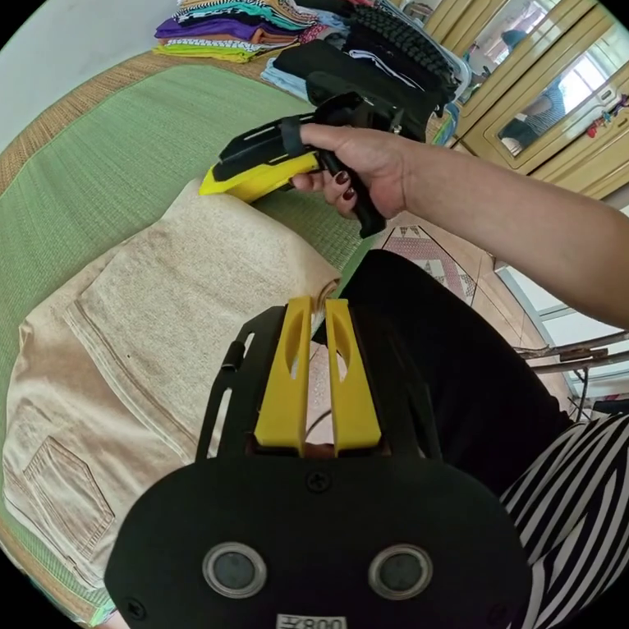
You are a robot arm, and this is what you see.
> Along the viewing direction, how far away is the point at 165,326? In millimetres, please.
Estimated at 276 mm.
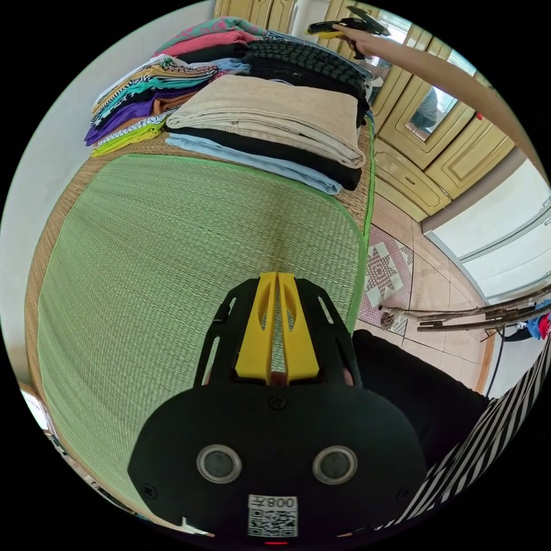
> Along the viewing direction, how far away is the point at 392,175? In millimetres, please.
Estimated at 963 mm.
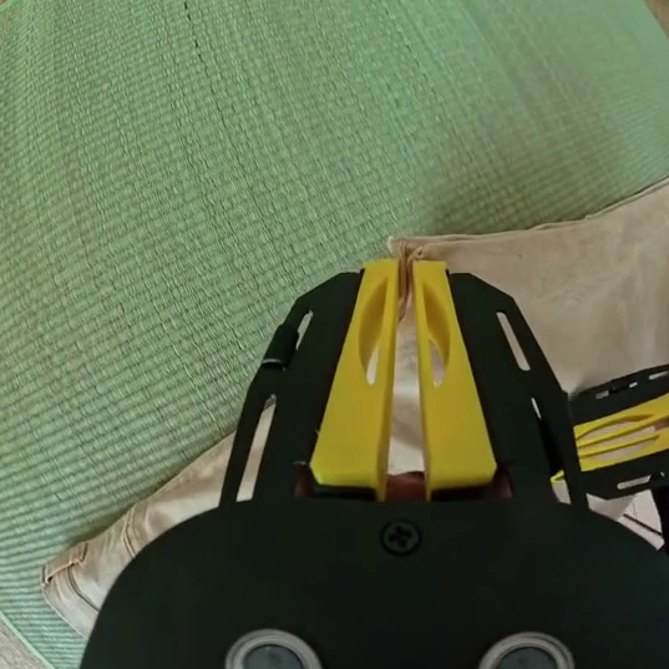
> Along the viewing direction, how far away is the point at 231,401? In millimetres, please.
Estimated at 203 mm.
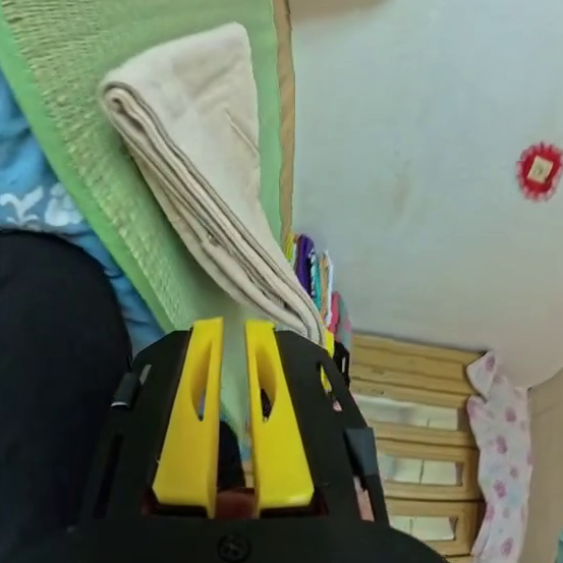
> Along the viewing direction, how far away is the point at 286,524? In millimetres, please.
Estimated at 44 mm.
